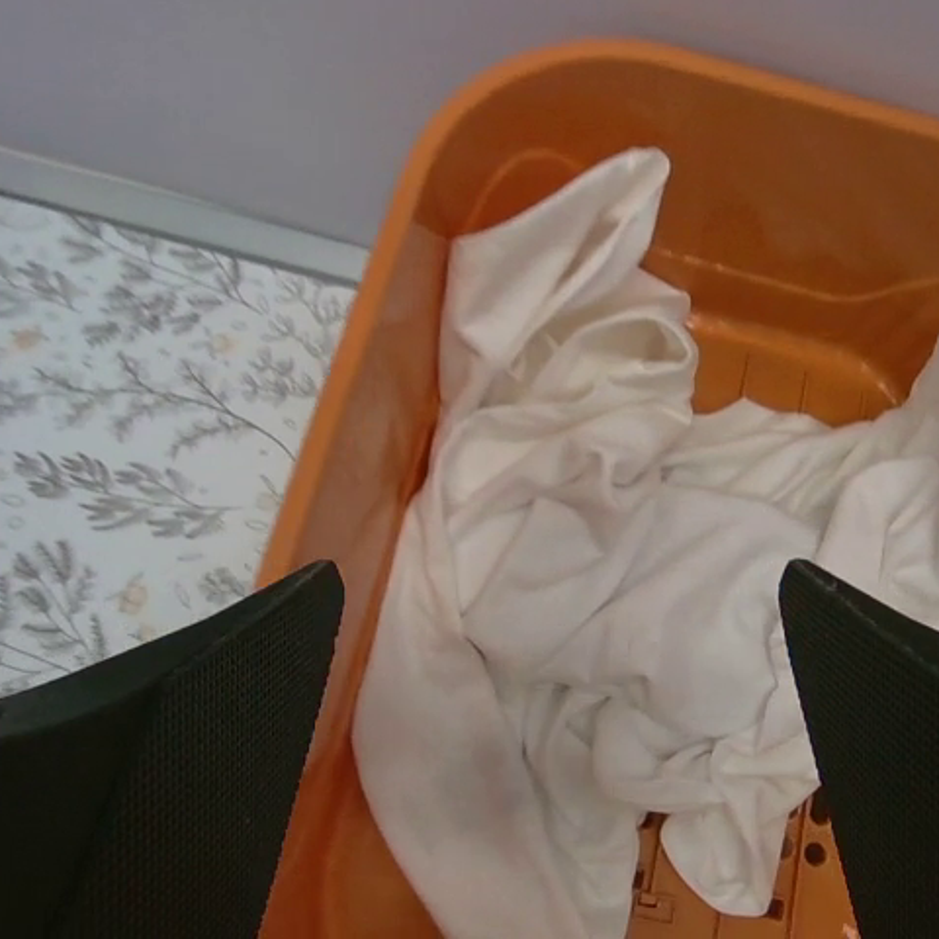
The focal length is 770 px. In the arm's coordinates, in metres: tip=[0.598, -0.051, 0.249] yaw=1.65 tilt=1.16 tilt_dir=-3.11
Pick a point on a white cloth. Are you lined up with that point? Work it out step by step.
White cloth: pixel (580, 673)
Where the gripper would land, going straight down: (520, 644)
Error right in the picture ~ 0.026 m
Error up in the picture ~ -0.012 m
Picture right, in the arm's axes = (cos(yaw), sin(yaw)) = (cos(1.65), sin(1.65)) = (-0.079, 0.997)
Picture up, in the arm's axes = (-sin(yaw), cos(yaw)) = (-0.997, -0.079)
Move = error right * picture right + error up * picture up = 0.026 * (-0.079, 0.997) + (-0.012) * (-0.997, -0.079) = (0.010, 0.027) m
New position = tip + move = (0.598, -0.051) + (0.010, 0.027) = (0.608, -0.024) m
Distance to move = sqrt(0.010**2 + 0.027**2) = 0.029 m
Lined up (within 0.02 m)? 0.029 >= 0.02, so no
